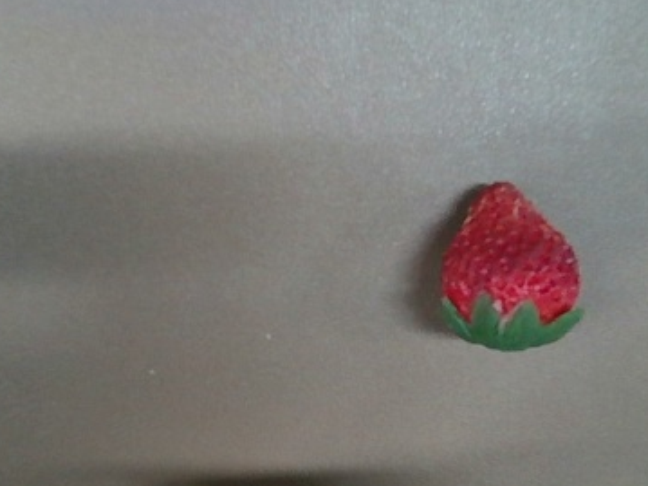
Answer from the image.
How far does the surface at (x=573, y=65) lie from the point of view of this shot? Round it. 17 centimetres
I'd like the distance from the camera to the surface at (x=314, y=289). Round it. 17 centimetres
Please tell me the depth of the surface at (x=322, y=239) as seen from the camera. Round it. 17 centimetres
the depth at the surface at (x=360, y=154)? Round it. 17 centimetres
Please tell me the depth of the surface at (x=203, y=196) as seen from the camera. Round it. 16 centimetres
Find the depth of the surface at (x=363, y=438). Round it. 18 centimetres
